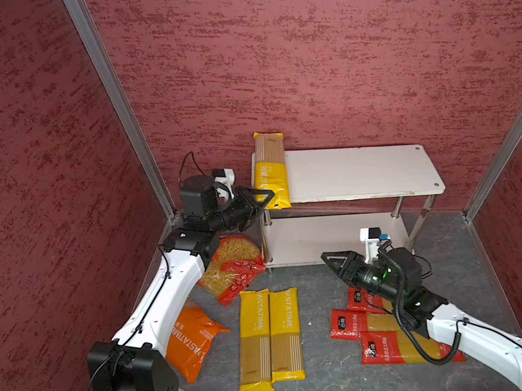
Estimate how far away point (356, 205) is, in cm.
125.3
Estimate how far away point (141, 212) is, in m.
1.057
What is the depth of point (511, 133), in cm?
98.3
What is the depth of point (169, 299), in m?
0.482
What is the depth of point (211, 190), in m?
0.589
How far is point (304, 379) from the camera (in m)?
0.835
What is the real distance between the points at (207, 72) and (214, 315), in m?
0.698
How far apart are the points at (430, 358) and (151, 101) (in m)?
0.994
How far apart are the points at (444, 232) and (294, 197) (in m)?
0.681
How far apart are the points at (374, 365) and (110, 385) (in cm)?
64.5
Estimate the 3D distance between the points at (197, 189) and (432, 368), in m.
0.758
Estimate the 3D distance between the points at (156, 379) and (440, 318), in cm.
47.2
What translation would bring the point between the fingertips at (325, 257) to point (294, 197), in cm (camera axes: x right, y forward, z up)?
-7.8, 1.5, 15.0
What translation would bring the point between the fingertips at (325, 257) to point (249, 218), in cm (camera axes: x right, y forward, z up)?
-17.1, -7.6, 9.1
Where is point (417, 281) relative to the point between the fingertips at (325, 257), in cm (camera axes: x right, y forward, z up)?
17.0, -15.3, -3.8
